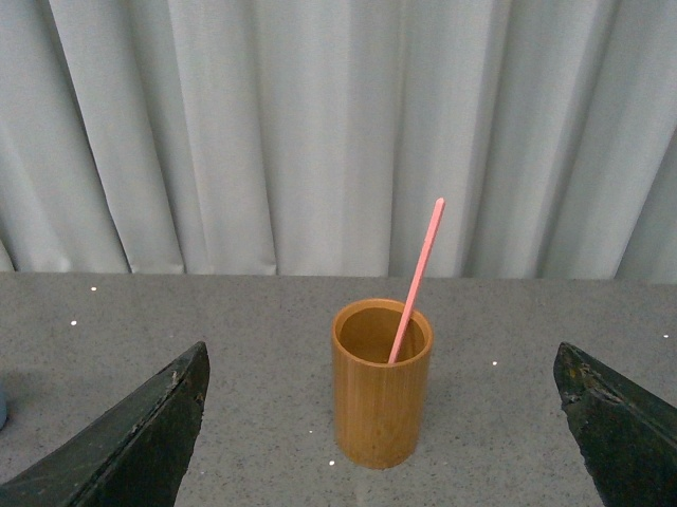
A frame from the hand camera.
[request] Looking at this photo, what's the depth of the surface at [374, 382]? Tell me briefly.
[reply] The camera is 317 millimetres from the surface at [374, 382].
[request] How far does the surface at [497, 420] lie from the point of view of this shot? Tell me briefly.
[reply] I'd estimate 416 millimetres.
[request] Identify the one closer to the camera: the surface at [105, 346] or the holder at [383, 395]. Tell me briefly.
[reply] Going with the holder at [383, 395].
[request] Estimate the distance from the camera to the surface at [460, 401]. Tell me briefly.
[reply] Roughly 436 millimetres from the viewpoint.
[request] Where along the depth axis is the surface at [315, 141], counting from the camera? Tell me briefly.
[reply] Roughly 545 millimetres from the viewpoint.
